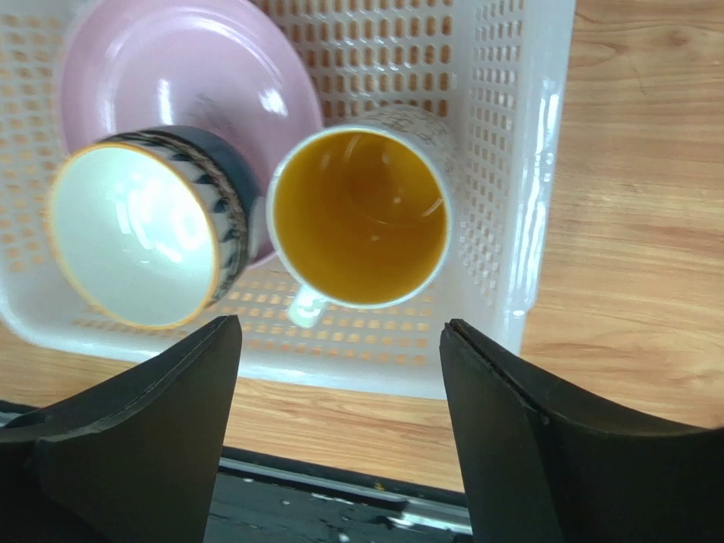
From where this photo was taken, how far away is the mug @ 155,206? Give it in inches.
approx. 10.7in

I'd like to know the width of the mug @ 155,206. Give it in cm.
approx. 13.0cm

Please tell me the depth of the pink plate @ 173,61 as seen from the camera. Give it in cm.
approx. 33.9cm

